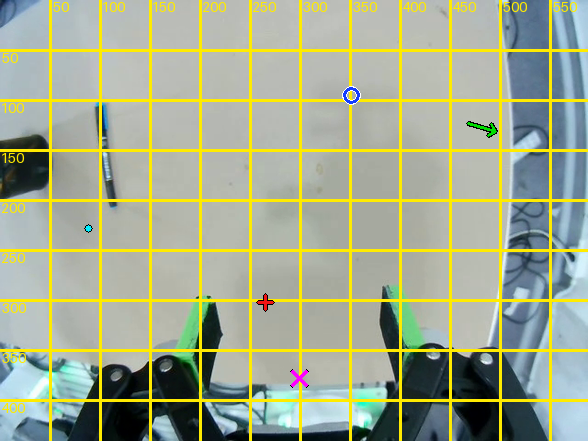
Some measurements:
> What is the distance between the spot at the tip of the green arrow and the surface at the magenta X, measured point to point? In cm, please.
39.8 centimetres
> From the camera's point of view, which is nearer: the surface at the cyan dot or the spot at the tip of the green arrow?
The spot at the tip of the green arrow
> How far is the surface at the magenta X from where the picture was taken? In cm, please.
42.3 centimetres
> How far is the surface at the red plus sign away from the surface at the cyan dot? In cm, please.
25.5 centimetres
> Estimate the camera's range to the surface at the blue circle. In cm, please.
32.2 centimetres
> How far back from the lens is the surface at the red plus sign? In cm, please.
39.3 centimetres
